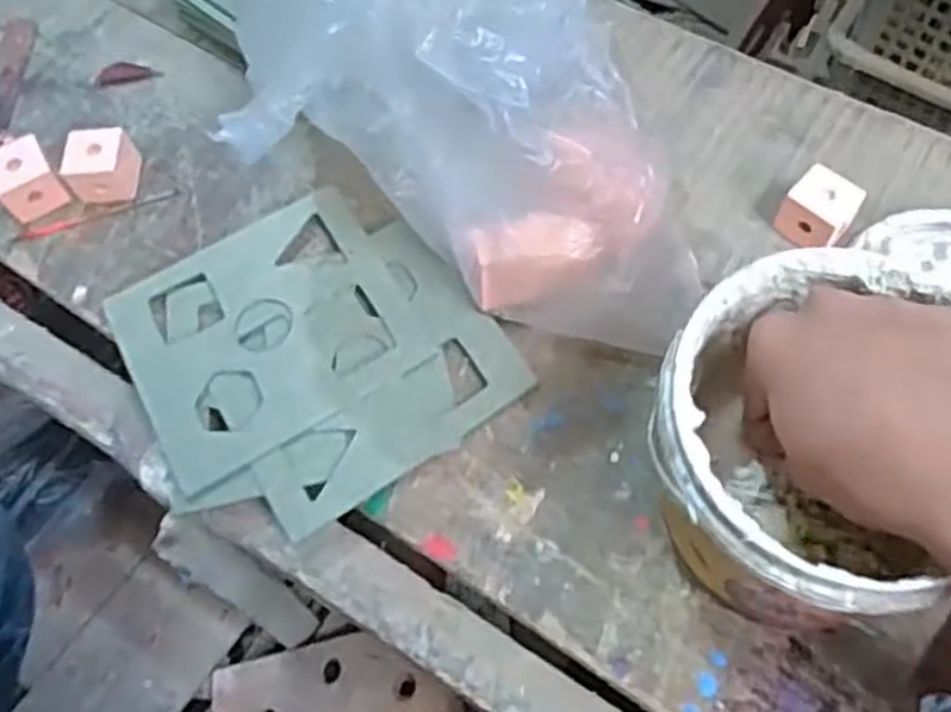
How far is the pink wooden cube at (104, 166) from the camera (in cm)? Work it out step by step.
Edge pixels: (58, 167), (142, 167)
Actual size ≈ 4.7 cm
Apparent size = 142 - 58 = 84 px
Focal length ≈ 900 px
Depth = focal length · actual size / apparent size = 900 · 4.7 / 84 = 50.4 cm
